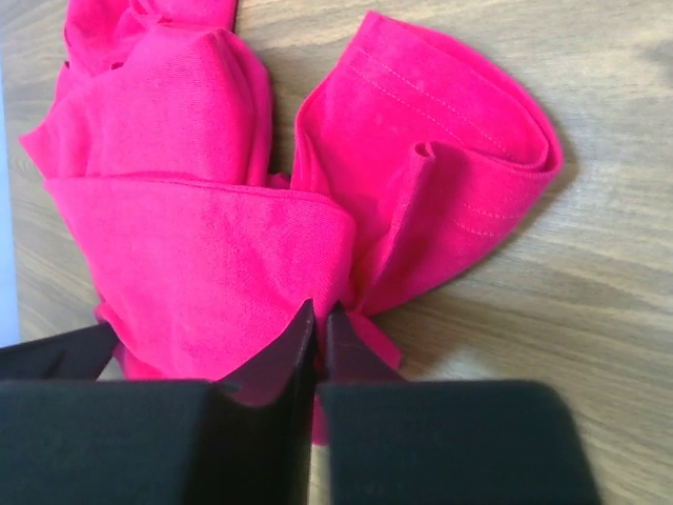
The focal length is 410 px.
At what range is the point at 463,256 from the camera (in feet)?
0.457

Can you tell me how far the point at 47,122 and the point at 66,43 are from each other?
0.049m

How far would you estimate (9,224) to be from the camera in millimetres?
460

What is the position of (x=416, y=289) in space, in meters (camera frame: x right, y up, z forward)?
(0.029, -0.013, 0.152)

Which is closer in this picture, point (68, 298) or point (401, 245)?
point (401, 245)

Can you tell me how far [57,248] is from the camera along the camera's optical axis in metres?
0.383

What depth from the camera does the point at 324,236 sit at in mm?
142

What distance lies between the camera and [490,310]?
0.150m

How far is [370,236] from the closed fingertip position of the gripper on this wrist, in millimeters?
32

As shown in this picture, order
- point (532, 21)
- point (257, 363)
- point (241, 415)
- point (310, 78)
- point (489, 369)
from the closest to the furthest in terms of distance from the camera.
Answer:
1. point (241, 415)
2. point (257, 363)
3. point (532, 21)
4. point (489, 369)
5. point (310, 78)

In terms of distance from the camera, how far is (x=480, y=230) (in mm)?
133

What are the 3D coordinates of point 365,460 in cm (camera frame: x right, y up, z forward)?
(0.2, -1.5, 3.0)

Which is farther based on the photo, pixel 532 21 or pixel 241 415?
pixel 532 21

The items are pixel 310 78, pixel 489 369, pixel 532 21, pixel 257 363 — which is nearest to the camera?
pixel 257 363

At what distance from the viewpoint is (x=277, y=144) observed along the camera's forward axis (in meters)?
0.202

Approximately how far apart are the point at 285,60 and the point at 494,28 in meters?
0.097

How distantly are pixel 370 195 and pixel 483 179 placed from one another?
0.047 m

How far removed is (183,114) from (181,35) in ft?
0.117

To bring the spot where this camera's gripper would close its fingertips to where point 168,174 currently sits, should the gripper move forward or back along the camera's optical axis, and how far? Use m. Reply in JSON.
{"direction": "forward", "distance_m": 0.040}

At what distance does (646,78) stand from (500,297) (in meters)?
0.078

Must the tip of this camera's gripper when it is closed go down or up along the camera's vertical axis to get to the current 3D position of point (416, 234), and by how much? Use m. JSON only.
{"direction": "up", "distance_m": 0.027}

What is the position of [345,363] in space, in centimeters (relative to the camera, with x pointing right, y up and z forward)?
(0.1, -2.3, 8.9)

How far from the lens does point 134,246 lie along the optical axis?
0.691ft

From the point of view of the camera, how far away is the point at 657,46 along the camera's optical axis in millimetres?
113

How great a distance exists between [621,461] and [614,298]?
53 millimetres

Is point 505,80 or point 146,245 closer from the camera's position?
point 505,80

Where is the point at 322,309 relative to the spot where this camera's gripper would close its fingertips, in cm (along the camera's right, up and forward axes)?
(0.1, 0.2, -1.5)
